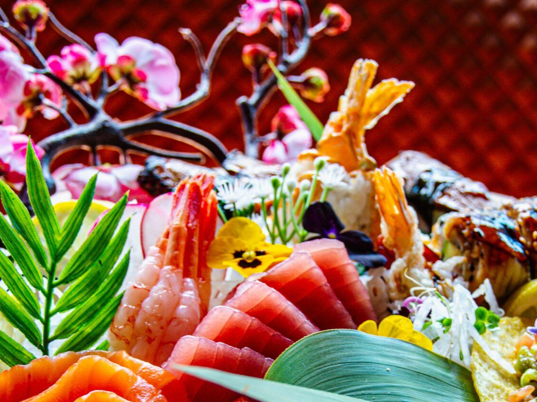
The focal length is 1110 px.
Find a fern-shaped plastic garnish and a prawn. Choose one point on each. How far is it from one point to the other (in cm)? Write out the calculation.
Fern-shaped plastic garnish: pixel (48, 270), depth ≈ 42.3 cm
Prawn: pixel (170, 278), depth ≈ 45.1 cm
Offset across the image ≈ 4.3 cm
Depth offset = 45.1 − 42.3 = 2.8 cm
Straight-line distance = √(offset across the image² + depth offset²) = √(4.3² + 2.8²) = 5.1 cm
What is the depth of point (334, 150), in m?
0.550
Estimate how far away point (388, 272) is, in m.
0.508
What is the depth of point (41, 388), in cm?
40.3
